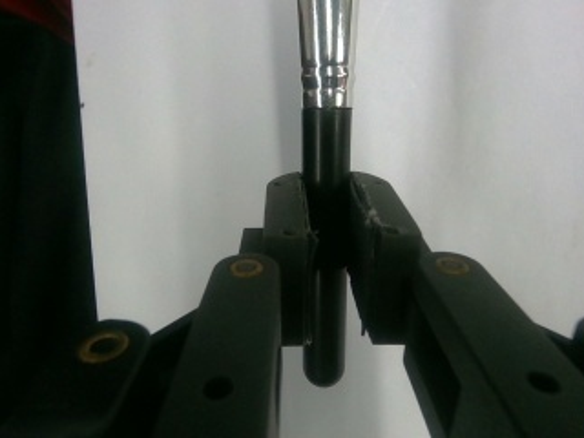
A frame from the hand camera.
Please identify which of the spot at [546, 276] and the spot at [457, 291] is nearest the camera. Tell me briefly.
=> The spot at [457, 291] is nearer the lens.
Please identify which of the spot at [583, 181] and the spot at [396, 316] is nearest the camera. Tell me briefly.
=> The spot at [396, 316] is nearer the lens.
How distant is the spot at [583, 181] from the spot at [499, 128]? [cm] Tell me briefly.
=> Roughly 3.5 cm.
